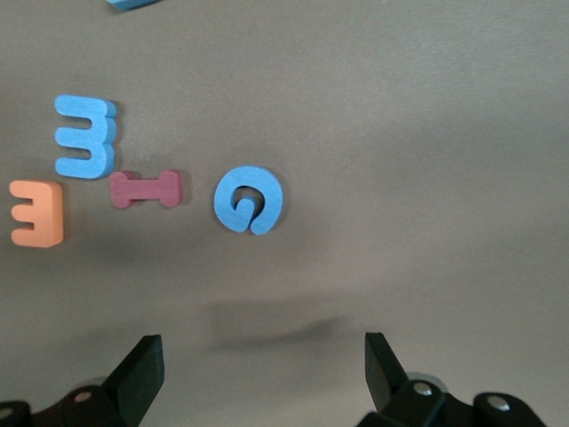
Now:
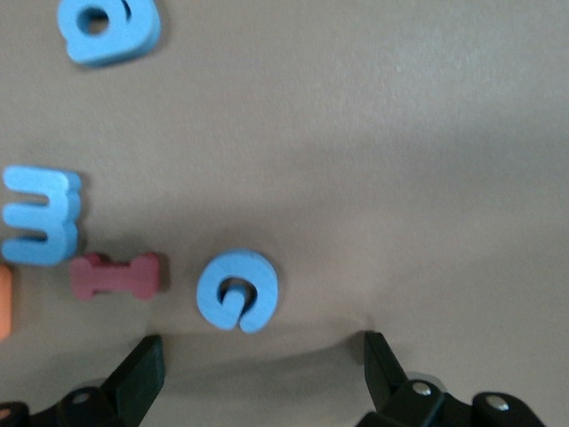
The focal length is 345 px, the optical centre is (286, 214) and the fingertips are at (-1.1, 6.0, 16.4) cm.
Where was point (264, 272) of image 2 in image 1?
[271, 181]
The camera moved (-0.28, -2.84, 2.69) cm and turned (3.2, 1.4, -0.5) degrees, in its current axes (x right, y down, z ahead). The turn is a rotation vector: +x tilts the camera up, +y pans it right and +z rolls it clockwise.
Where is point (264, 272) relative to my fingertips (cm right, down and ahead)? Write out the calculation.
In image 1: (271, 181)
Lens distortion: small
Without the rotation = (271, 181) rotated by (-3.2, -1.4, 0.5) degrees = (263, 200)
Parallax in y = 200 − 272 = -72 px
Pixels from centre = 200 − 214 = -14 px
Depth = (focal length × move down − pixels from centre × move ahead) ÷ parallax = (345 × (-2.84) − (-14) × 2.69) ÷ (-72) = (-979.8 − (-37.66)) ÷ (-72) = -942.14 ÷ (-72) = 13.1 cm
Right of the camera = (x − centre x) × depth ÷ focal length = (264 − 286) × 13.1 ÷ 345 = -0.8 cm
Down from the camera = (y − centre y) × depth ÷ focal length = (272 − 214) × 13.1 ÷ 345 = 2.2 cm
Offset = (right, down, depth) − fingertips = (-0.8, 2.2, 13.1) − (-1.1, 6.0, 16.4) = (0.3, -3.8, -3.3) cm
Between the fingers? no
